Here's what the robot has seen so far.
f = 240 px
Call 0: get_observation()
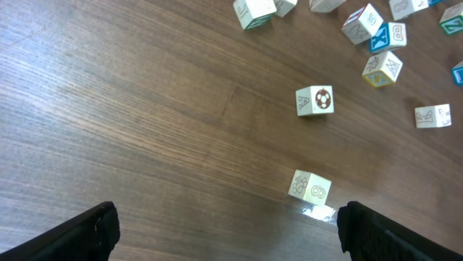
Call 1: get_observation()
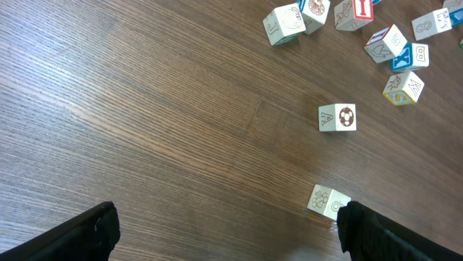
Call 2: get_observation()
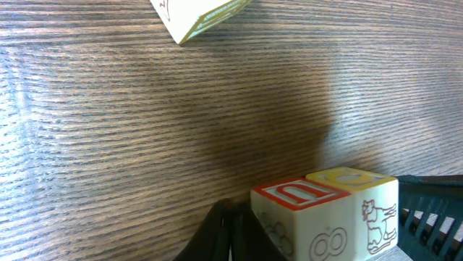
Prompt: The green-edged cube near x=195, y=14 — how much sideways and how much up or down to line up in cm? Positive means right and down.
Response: [-0.9, -7.3]

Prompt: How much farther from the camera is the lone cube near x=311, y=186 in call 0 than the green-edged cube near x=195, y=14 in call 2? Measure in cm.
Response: 18.5

